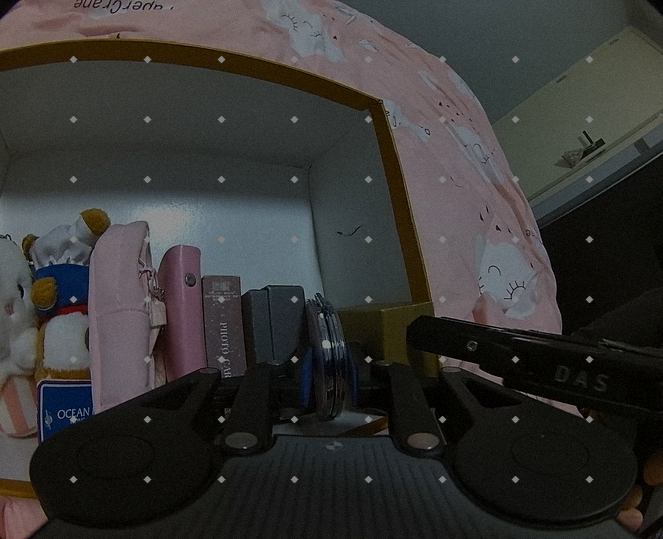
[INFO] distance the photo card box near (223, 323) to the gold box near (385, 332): 0.088 metres
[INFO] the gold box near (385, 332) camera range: 0.153 metres
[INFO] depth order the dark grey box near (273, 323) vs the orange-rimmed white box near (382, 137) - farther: the orange-rimmed white box
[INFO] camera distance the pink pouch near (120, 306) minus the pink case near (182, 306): -0.023 metres
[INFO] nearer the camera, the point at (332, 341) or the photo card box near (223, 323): the point at (332, 341)
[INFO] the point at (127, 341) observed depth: 0.108 metres
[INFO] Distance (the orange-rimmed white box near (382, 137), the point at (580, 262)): 1.948 metres
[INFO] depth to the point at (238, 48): 0.327 metres
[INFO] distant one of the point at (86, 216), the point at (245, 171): the point at (245, 171)
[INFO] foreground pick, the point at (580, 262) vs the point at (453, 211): the point at (453, 211)
